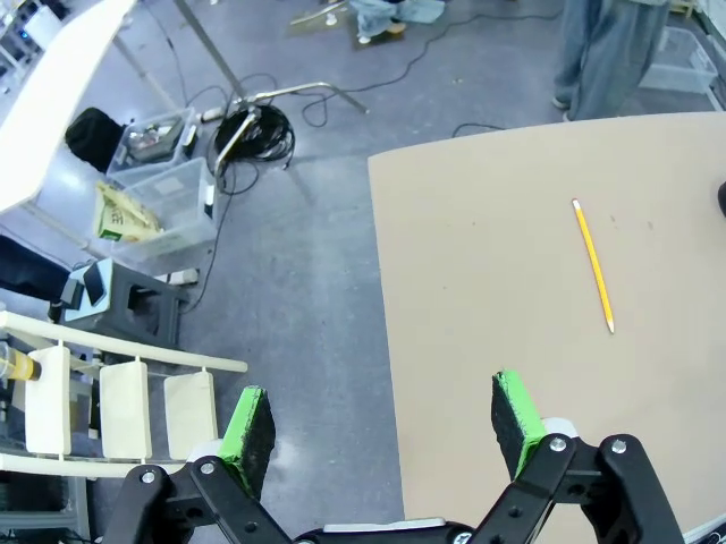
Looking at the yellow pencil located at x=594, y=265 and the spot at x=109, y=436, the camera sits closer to the yellow pencil located at x=594, y=265.
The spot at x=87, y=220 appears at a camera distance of 208.4cm.
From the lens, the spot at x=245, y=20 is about 236.9cm away.
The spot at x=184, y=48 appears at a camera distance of 253.7cm.
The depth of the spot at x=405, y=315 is 49.3cm.
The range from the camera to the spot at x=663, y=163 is 47.4cm.
